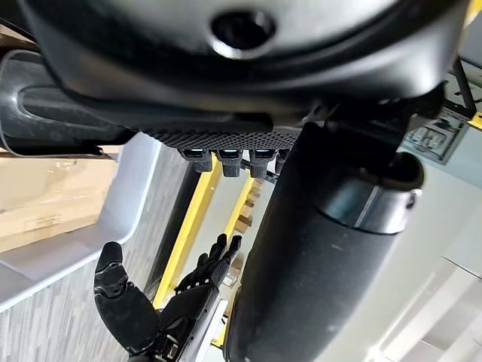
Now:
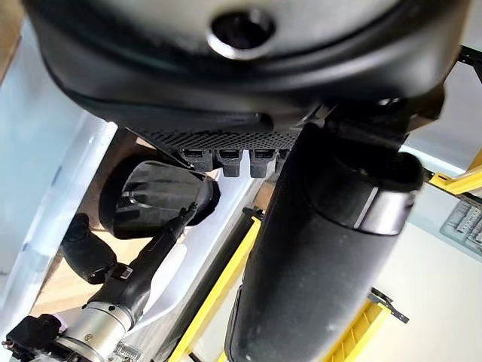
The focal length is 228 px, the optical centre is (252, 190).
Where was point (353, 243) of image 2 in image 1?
on the gripper
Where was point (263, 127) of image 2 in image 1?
on the gripper
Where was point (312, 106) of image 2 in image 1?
on the gripper
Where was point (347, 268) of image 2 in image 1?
on the gripper
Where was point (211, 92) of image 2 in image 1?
on the gripper
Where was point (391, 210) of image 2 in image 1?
on the gripper
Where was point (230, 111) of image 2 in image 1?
on the gripper
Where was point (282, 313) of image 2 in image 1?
on the gripper
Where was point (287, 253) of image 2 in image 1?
on the gripper
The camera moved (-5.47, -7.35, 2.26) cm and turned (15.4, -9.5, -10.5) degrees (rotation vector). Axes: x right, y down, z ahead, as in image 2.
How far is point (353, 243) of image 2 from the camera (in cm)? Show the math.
In image 1: it moves with the camera, so can't triangulate
Depth by eye ≈ 5.9 cm
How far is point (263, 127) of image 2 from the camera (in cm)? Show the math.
In image 1: it moves with the camera, so can't triangulate
Depth by eye ≈ 6.3 cm
